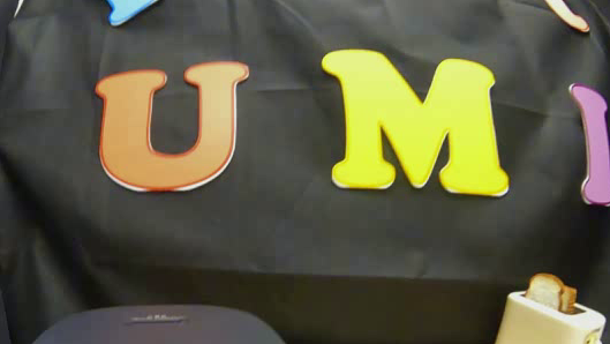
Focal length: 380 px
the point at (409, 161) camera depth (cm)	65
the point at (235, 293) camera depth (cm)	61
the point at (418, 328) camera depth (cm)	64
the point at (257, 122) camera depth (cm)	66
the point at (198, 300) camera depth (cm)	61
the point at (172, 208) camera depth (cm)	62
